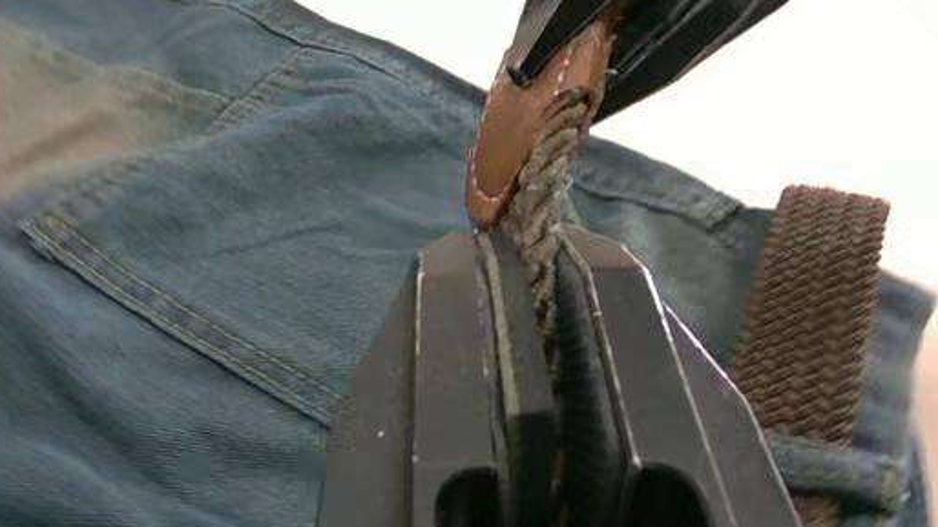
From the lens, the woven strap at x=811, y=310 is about 22 cm away.
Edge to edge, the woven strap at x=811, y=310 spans 4 cm.
